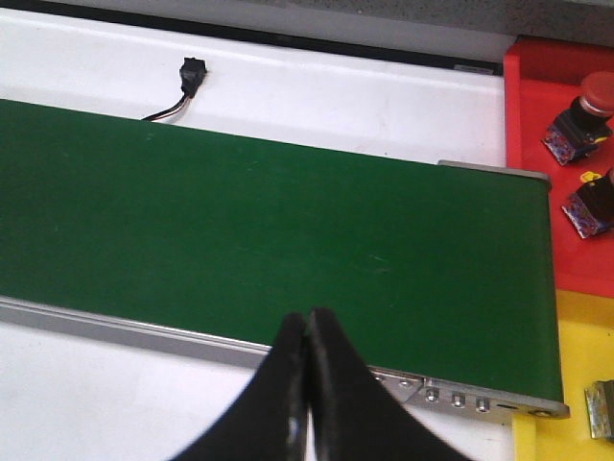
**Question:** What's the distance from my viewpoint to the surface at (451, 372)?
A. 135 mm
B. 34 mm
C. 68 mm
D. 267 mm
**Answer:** D.

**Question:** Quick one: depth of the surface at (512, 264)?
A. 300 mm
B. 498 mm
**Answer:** A.

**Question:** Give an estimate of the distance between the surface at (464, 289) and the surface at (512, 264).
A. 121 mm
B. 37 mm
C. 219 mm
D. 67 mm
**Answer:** B.

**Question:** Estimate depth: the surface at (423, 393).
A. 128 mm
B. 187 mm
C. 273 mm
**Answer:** C.

